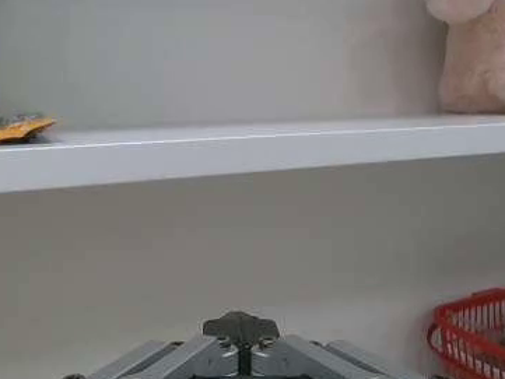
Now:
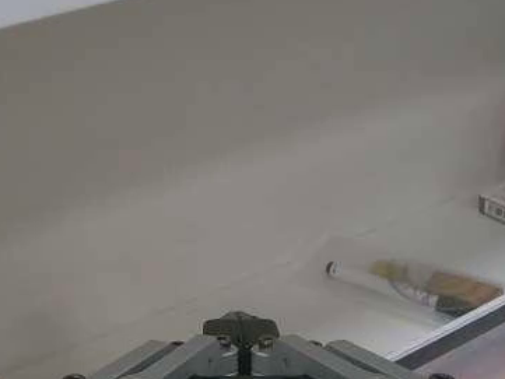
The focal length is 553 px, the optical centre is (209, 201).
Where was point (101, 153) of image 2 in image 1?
out of view
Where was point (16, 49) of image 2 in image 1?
out of view
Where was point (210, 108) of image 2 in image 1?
[113, 294]
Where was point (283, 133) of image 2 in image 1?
[183, 327]
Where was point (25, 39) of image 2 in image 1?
out of view
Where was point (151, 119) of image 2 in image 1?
[52, 297]
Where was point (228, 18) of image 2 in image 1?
[141, 215]
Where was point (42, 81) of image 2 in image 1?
out of view
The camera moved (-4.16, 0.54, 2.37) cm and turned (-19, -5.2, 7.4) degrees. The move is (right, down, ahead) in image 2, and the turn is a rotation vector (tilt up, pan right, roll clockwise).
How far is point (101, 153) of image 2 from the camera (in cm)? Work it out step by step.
Match in image 1: out of view, so can't triangulate
Depth by eye ~ 46.6 cm
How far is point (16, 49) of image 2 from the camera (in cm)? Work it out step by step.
Match in image 1: out of view, so can't triangulate
Depth by eye ~ 41.0 cm
